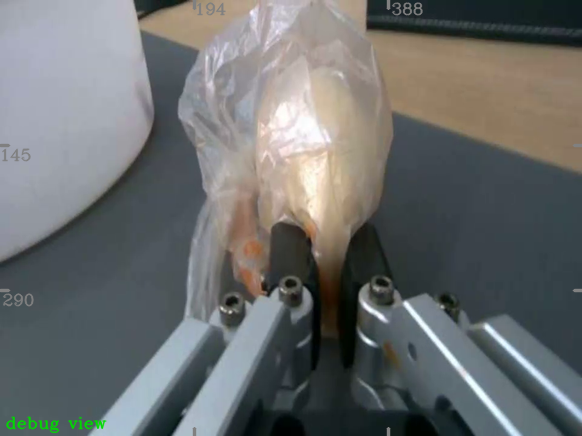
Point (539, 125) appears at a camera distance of 17.5cm.
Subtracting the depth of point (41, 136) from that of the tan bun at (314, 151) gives -3.7cm.
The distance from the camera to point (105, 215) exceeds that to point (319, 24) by 4.8cm.
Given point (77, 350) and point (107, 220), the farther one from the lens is point (107, 220).
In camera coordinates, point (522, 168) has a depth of 15.3cm.
